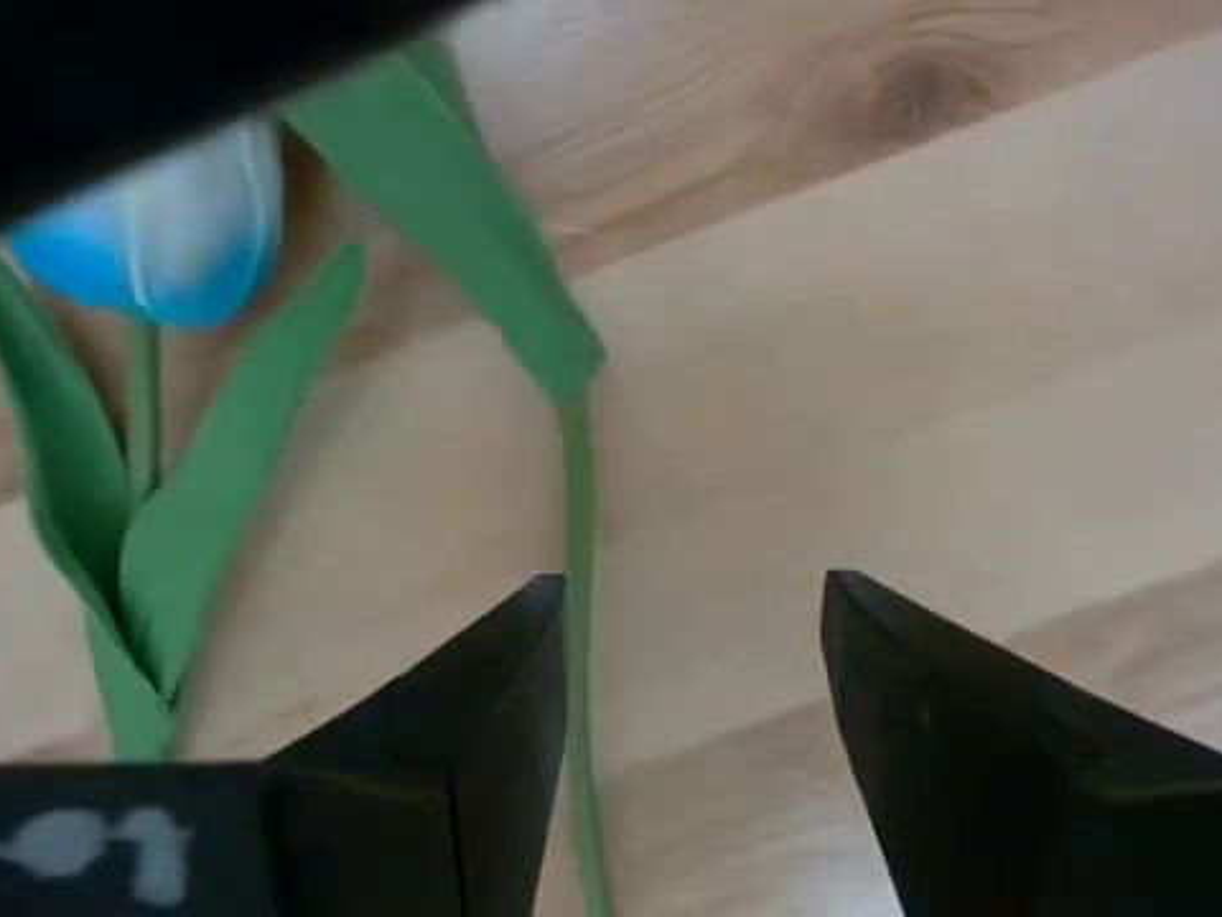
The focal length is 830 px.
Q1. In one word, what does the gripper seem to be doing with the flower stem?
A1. Grasping

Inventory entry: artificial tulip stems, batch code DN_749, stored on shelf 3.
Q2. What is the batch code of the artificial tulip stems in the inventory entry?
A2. DN_749

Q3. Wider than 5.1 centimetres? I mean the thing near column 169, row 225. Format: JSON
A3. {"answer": false}

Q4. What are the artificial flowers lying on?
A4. The artificial flowers are lying on a wooden surface.

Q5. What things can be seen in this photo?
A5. A blue and white artificial tulip, another green stem with leaves, a wooden surface and black gripper fingers are in view.

